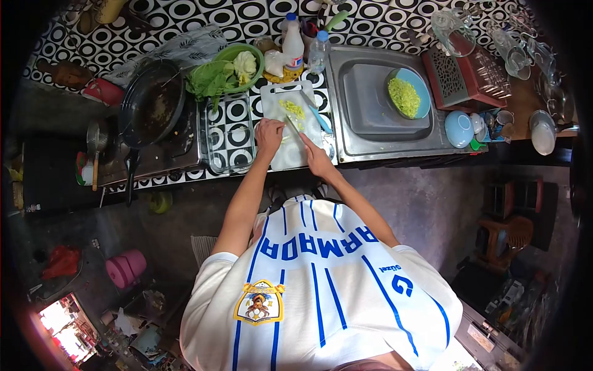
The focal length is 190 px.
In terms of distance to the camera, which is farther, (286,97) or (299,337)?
(286,97)

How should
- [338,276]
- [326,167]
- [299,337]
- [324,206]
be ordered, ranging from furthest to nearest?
[326,167], [324,206], [338,276], [299,337]

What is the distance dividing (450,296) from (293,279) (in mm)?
246

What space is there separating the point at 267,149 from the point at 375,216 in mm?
370

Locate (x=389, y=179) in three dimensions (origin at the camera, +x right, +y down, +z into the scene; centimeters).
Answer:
(81.2, -0.5, 149.3)

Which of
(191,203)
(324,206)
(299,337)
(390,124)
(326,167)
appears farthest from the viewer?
(191,203)

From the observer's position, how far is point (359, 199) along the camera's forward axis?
0.49 metres

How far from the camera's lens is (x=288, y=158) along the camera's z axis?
68.6 cm

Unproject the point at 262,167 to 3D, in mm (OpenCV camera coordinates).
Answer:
(-95, -35, 538)

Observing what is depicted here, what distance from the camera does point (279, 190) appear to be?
1.47 m

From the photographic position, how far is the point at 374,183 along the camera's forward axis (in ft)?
4.91

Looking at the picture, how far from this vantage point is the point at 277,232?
41.5 centimetres

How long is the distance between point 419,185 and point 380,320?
5.806 ft

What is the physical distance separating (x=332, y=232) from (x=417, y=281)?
0.22 m

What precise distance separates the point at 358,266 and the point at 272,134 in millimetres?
465

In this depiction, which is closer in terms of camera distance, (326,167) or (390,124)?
(326,167)

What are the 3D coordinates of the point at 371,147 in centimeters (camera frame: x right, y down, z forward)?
(29.4, -12.3, 68.3)

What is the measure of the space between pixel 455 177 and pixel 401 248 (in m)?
2.07

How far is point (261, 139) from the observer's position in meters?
0.60

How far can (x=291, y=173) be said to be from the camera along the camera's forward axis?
4.995ft

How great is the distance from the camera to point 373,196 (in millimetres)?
1498

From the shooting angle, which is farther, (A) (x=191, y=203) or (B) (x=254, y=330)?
(A) (x=191, y=203)

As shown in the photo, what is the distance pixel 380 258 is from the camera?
269 millimetres
